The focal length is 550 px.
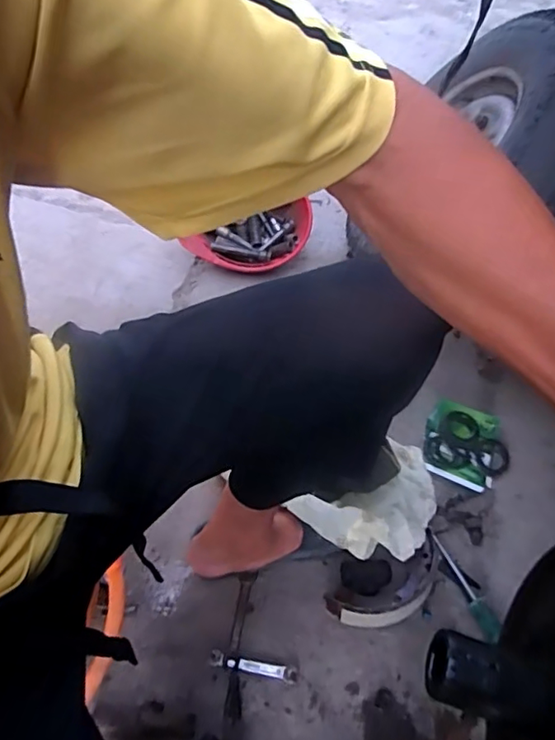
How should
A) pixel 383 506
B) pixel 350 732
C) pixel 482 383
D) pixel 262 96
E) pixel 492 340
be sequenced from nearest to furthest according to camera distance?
pixel 262 96 < pixel 492 340 < pixel 350 732 < pixel 383 506 < pixel 482 383

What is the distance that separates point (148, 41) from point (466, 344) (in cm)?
97.9

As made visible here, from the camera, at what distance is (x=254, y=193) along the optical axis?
322mm

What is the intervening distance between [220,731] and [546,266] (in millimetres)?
677

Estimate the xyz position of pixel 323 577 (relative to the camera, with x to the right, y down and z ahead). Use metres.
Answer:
(0.068, 0.304, 0.824)

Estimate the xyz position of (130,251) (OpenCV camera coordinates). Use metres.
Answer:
(-0.321, -0.260, 1.192)

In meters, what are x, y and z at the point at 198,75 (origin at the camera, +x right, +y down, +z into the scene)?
(-0.034, -0.127, 0.232)

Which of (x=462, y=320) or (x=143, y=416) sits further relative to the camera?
(x=143, y=416)

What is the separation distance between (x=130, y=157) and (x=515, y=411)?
3.046ft

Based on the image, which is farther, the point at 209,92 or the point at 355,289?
the point at 355,289

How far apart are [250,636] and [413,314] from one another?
507 mm

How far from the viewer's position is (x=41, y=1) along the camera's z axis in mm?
192

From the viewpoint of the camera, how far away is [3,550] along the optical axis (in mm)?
404

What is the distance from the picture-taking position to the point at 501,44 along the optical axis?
39.74 inches

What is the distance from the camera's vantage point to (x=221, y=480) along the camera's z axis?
2.803 ft

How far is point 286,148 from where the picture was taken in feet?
0.896

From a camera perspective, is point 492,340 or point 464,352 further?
point 464,352

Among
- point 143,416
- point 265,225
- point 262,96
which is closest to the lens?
point 262,96

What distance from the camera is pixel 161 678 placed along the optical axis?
2.390ft

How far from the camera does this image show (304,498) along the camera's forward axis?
0.789m

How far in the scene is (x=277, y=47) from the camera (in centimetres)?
24.0

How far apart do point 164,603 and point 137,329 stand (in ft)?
1.411

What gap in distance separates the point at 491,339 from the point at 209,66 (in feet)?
0.707
